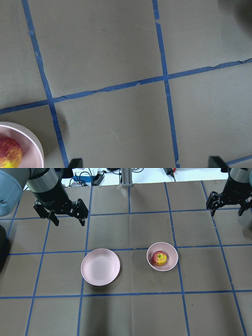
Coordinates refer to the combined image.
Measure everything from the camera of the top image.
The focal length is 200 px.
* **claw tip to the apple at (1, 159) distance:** 11in.
